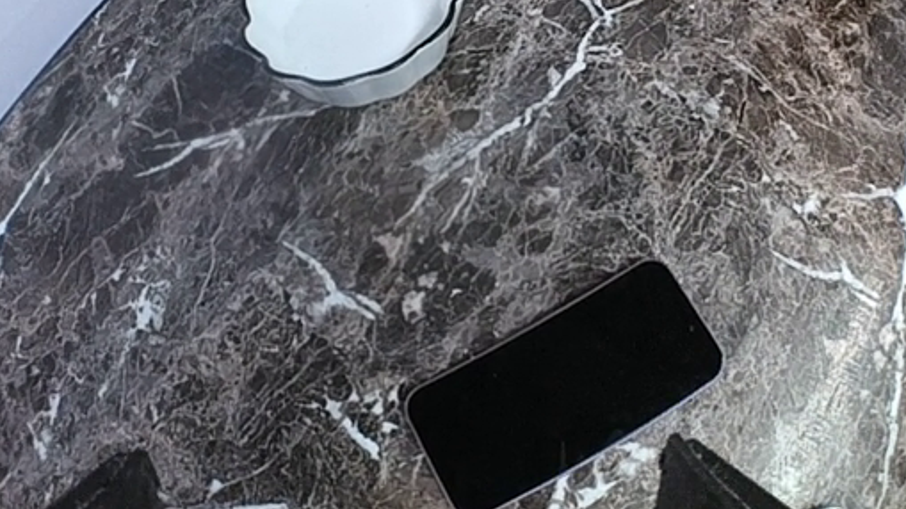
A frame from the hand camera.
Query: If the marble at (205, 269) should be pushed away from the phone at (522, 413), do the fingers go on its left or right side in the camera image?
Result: right
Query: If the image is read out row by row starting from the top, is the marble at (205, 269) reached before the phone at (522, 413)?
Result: yes
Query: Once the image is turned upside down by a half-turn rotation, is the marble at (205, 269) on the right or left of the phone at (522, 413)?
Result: right
